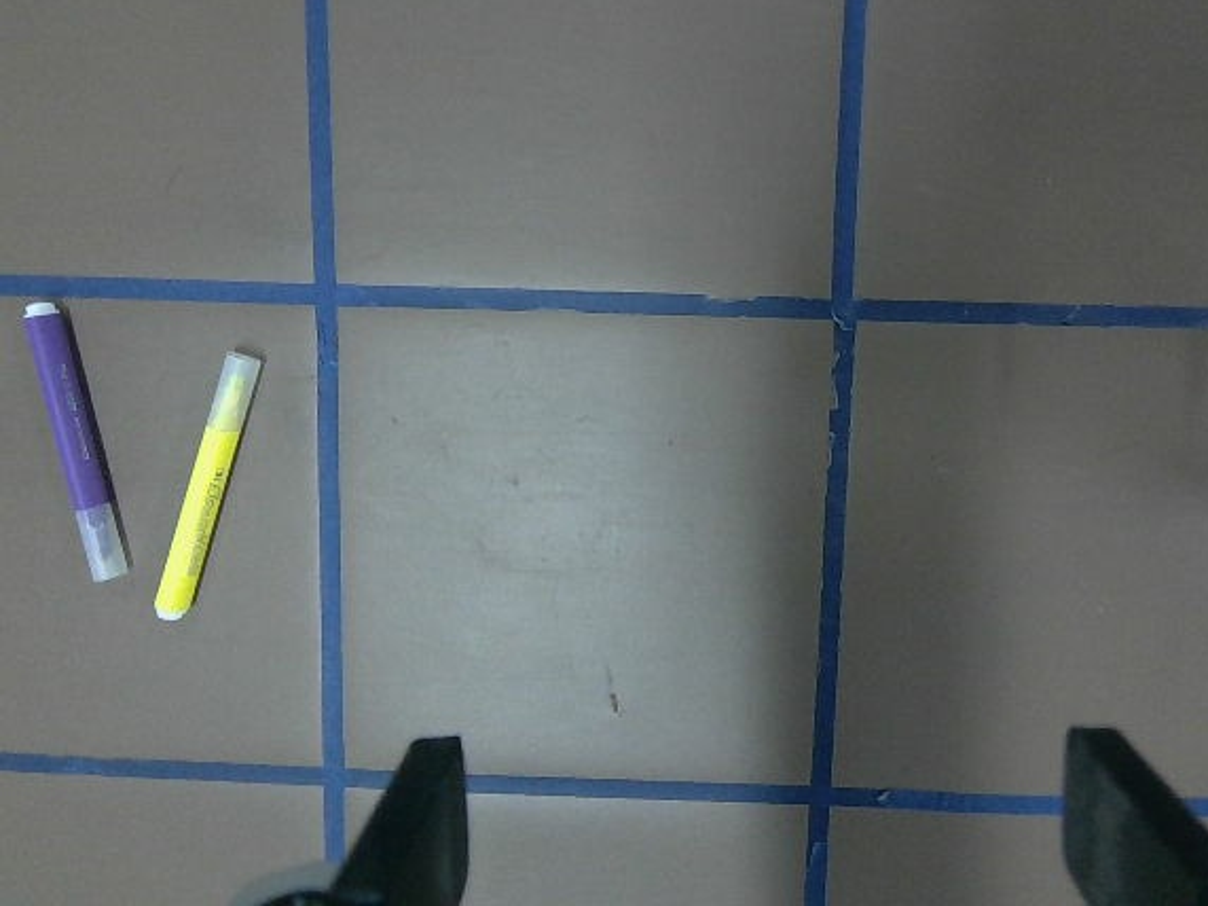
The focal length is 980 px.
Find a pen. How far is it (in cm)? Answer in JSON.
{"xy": [238, 382], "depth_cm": 45.8}
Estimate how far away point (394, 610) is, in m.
0.48
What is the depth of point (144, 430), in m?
0.47
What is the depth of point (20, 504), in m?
0.47
